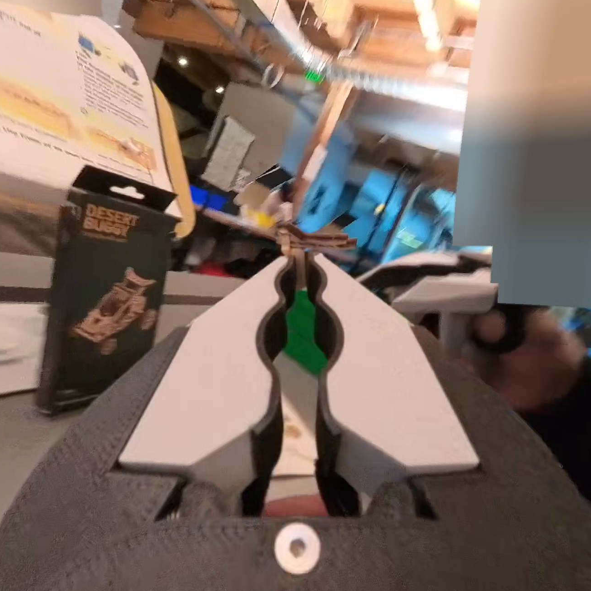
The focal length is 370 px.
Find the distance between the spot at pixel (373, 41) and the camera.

447cm

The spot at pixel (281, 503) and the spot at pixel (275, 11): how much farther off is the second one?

340cm

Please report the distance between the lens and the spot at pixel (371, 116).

487cm

